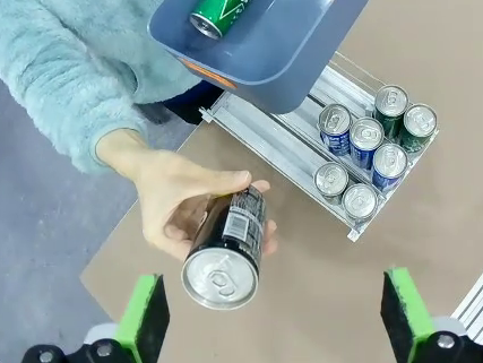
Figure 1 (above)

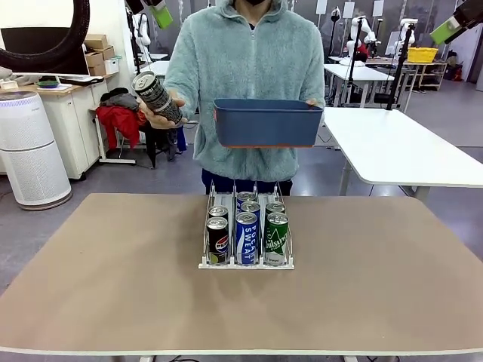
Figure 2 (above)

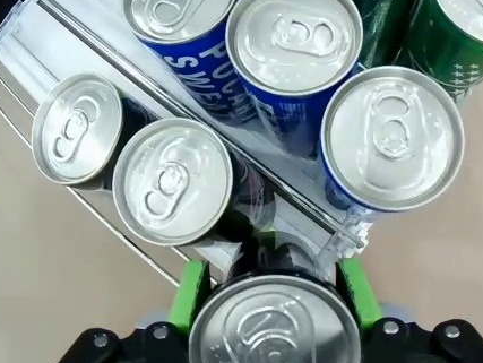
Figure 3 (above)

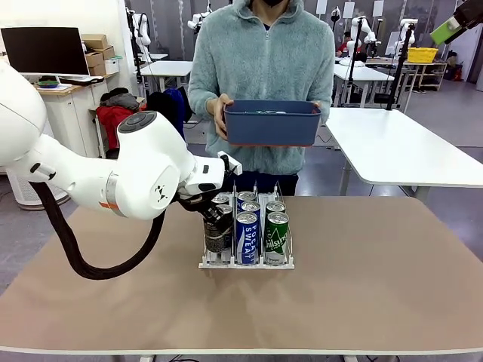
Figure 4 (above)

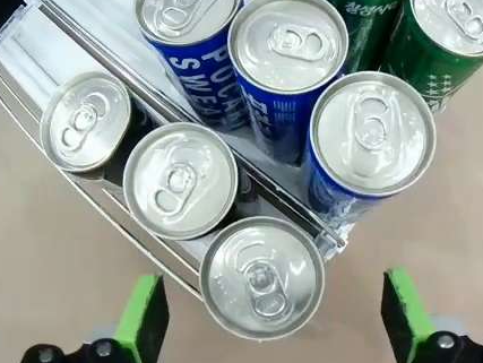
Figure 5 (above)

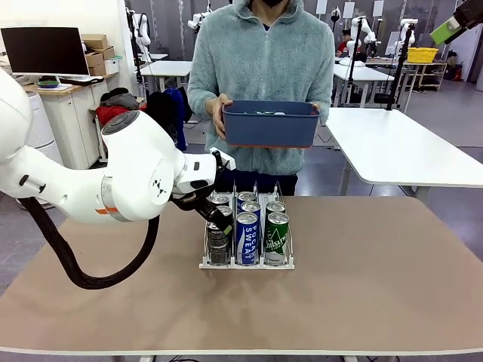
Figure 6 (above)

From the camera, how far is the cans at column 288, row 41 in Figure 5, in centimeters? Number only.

16

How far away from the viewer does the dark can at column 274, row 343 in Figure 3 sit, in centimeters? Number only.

10

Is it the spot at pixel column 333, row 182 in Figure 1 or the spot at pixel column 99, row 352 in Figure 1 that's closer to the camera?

spot at pixel column 99, row 352 in Figure 1

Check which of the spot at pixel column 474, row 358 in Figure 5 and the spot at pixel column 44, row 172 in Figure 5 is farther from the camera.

spot at pixel column 44, row 172 in Figure 5

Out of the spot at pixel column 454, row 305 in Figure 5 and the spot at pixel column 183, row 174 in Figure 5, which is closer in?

spot at pixel column 183, row 174 in Figure 5

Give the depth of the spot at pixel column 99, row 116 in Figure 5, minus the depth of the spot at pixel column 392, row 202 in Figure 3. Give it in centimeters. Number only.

5

